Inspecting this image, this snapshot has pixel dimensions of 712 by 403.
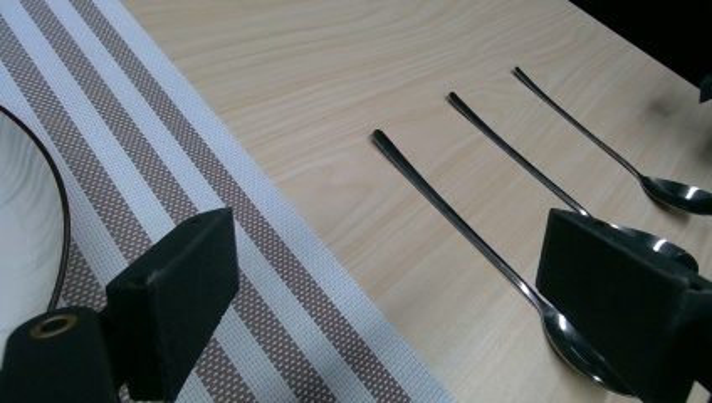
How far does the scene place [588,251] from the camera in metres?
0.08

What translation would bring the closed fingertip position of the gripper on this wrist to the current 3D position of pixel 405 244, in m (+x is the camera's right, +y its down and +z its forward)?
(0.016, 0.014, 0.073)

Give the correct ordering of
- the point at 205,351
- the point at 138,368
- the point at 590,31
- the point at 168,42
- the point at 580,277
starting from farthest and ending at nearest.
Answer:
1. the point at 590,31
2. the point at 168,42
3. the point at 205,351
4. the point at 580,277
5. the point at 138,368

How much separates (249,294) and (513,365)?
12.2cm

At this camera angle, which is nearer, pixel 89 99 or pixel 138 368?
pixel 138 368

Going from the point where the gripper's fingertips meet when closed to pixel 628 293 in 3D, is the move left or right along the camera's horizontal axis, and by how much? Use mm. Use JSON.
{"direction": "right", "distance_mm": 44}

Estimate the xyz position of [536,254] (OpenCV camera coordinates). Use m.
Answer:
(0.103, 0.030, 0.206)

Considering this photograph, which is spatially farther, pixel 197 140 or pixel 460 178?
pixel 460 178

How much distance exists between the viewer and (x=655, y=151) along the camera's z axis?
0.31 metres

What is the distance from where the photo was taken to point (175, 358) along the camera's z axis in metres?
0.07

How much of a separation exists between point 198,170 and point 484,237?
155 mm

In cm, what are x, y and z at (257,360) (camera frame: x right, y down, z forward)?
(-3.7, 6.0, 13.8)

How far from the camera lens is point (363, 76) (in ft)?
0.84

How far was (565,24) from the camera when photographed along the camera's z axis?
421mm

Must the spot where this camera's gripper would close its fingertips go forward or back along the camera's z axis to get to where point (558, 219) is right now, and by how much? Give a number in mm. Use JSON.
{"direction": "back", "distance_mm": 24}

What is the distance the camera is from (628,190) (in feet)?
0.88

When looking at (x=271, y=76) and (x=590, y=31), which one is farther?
(x=590, y=31)

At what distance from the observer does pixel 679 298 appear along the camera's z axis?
0.06m

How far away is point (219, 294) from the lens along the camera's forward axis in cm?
8.5

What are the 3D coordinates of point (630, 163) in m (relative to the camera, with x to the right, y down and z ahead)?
(0.219, -0.031, 0.289)

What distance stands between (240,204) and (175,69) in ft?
0.33

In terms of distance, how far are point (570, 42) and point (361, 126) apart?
0.31 metres

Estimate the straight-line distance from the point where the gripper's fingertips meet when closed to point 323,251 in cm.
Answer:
6.5

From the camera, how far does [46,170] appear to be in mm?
126

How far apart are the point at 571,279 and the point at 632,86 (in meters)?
0.40

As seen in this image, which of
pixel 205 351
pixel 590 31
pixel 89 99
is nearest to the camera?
pixel 205 351

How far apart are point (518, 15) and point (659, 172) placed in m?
0.22
